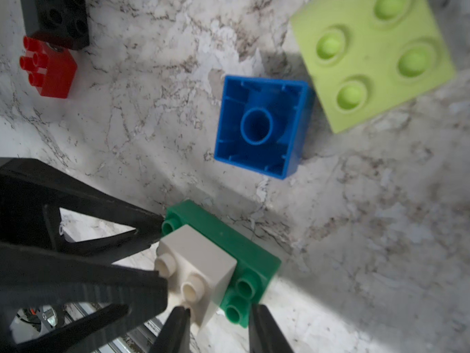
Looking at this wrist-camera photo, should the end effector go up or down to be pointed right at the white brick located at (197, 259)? up
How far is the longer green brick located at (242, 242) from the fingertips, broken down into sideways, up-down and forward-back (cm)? right by 1.4, up by 1.5, forward by 2.9
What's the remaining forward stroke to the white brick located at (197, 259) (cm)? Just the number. 1.1
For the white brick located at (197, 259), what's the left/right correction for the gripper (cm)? left by 0.8
